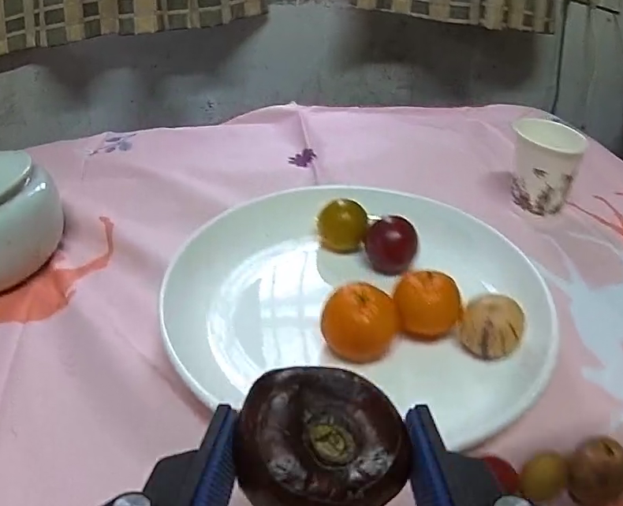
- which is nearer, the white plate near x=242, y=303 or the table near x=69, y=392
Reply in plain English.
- Out of the white plate near x=242, y=303 and the table near x=69, y=392, closest to the camera is the table.
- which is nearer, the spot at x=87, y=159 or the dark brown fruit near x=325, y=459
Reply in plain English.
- Out of the spot at x=87, y=159 and the dark brown fruit near x=325, y=459, closest to the camera is the dark brown fruit near x=325, y=459.
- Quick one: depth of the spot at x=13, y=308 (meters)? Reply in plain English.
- The estimated depth of the spot at x=13, y=308 from the camera is 0.319 m.
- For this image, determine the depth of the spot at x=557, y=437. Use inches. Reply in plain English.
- The spot at x=557, y=437 lies at roughly 9.5 in from the camera.
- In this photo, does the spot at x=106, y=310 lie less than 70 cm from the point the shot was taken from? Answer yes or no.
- Yes
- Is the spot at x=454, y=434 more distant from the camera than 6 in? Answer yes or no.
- Yes
